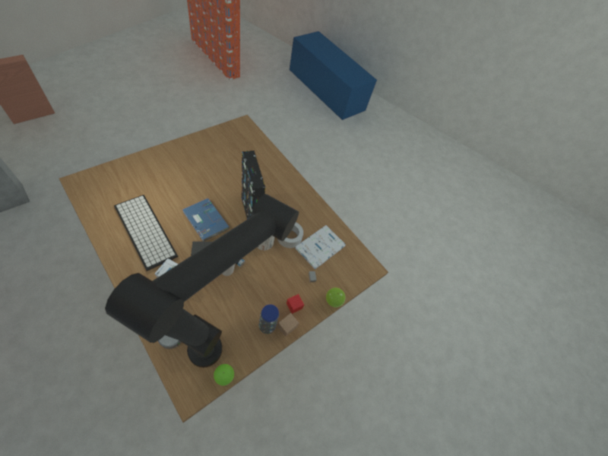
camera to the keyboard at [145, 232] distance pls
I need it in feet. Leave out the unit.
=> 5
What distance separates the book at [205, 220] from the box at [288, 324]? I need it in feet. Leave out the unit.
=> 2
What's the camera's distance to point [500, 320]? I need it in feet. Leave out the unit.
=> 8
Check: the box at [288, 324] nearer than 9ft to camera? Write 1 for yes and 0 for no.
=> 1
How far into the scene is point [152, 259], counting from the camera? I need it in feet. Leave out the unit.
=> 4
Work out how far point [500, 320] is from the keyboard at [145, 232]. I need it in feet. Leave out the unit.
=> 7
How far into the scene is point [12, 286], counting from the camera? I need it in feet. Leave out the unit.
=> 6
